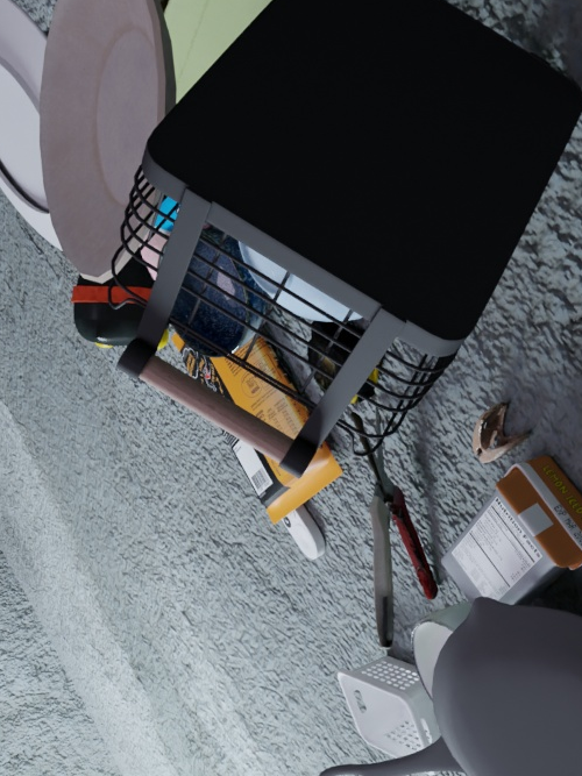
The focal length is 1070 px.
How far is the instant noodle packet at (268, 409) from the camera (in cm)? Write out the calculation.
Edge pixels: (173, 331), (279, 520)
Actual size across the line of sight ≈ 20.9 cm
Apparent size = √((279 - 173)² + (520 - 331)²) = 217 px
Distance = focal length × actual size / apparent size = 1070 × 20.9 / 217 = 103.1 cm
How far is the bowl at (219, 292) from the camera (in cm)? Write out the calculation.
Edge pixels: (237, 240), (195, 351)
Actual size across the line of sight ≈ 10.4 cm
Apparent size = √((237 - 195)² + (351 - 240)²) = 119 px
Distance = focal length × actual size / apparent size = 1070 × 10.4 / 119 = 93.5 cm
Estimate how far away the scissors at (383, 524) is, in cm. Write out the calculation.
Edge pixels: (361, 418), (388, 648)
Actual size across the line of sight ≈ 18.0 cm
Apparent size = √((388 - 361)² + (648 - 418)²) = 232 px
Distance = focal length × actual size / apparent size = 1070 × 18.0 / 232 = 83.0 cm
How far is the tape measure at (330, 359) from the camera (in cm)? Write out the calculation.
Edge pixels: (353, 320), (353, 404)
Actual size across the line of sight ≈ 6.8 cm
Apparent size = 404 - 320 = 84 px
Distance = focal length × actual size / apparent size = 1070 × 6.8 / 84 = 86.6 cm
